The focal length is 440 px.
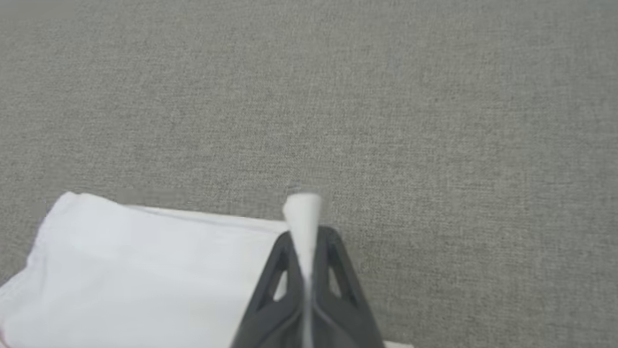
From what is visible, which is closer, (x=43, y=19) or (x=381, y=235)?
(x=381, y=235)

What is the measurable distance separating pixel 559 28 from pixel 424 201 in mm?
109

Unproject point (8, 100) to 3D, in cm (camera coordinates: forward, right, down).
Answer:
(29.6, -20.9, -5.1)

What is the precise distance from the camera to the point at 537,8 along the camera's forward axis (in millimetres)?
215

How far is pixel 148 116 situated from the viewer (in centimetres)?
24.8

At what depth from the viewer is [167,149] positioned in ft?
0.764

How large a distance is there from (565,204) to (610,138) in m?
0.035

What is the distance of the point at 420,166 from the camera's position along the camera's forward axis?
0.192m

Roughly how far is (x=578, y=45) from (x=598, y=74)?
1.8cm

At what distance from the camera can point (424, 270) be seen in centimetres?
17.4

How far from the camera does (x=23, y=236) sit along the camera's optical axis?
23.7 cm

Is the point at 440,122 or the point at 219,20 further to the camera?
the point at 219,20

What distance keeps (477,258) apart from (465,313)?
0.022 meters

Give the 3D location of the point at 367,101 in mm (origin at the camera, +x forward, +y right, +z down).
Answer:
(213, 29, -35)

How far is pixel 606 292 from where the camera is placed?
158 mm

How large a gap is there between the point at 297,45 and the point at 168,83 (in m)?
0.079

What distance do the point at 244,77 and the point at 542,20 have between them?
0.153 meters

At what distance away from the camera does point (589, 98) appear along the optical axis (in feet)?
0.619

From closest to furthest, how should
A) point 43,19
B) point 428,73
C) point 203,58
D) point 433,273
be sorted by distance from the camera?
point 433,273, point 428,73, point 203,58, point 43,19

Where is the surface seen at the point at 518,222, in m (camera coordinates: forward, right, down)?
(0.174, 0.082, 0.019)

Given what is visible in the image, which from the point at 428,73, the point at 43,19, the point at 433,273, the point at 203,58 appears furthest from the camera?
the point at 43,19

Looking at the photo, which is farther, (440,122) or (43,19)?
(43,19)

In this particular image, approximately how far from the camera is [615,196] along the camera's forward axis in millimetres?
170
